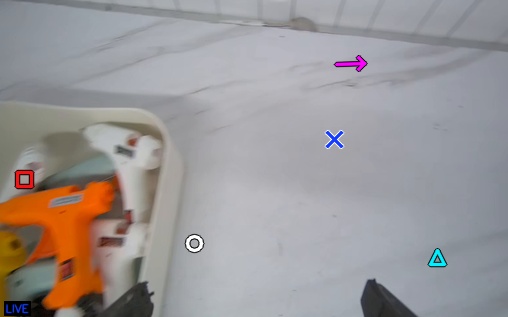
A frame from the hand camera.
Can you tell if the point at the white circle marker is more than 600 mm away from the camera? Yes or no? no
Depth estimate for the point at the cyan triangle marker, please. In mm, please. 251
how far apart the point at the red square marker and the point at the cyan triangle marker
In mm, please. 488
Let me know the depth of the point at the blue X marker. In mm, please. 310
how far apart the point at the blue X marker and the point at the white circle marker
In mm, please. 229
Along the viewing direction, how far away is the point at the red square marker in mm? 257
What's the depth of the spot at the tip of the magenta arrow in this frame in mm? 355
